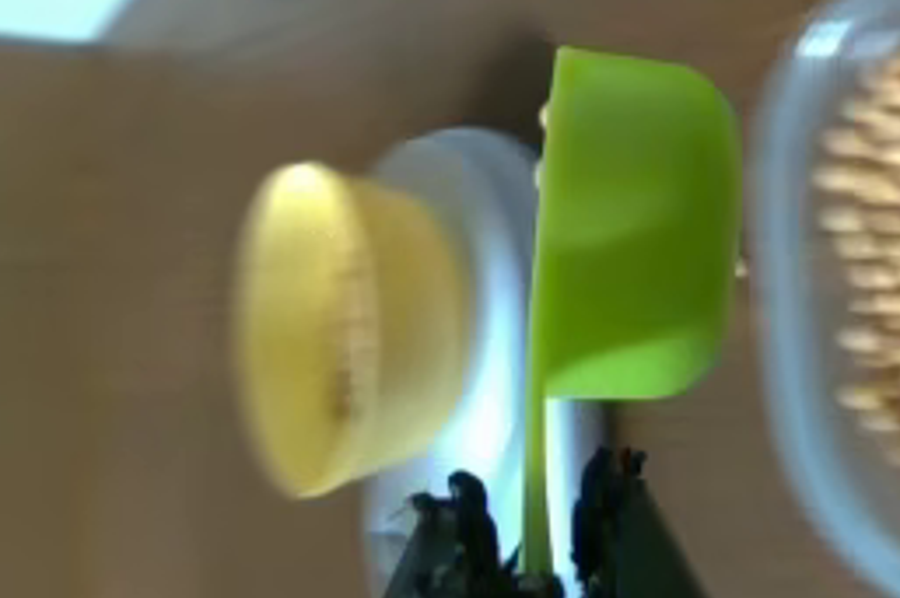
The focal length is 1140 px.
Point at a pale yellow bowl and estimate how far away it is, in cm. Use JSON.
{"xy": [327, 305], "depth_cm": 46.6}
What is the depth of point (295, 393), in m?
0.454
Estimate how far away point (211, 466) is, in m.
0.754
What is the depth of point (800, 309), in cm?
22.2
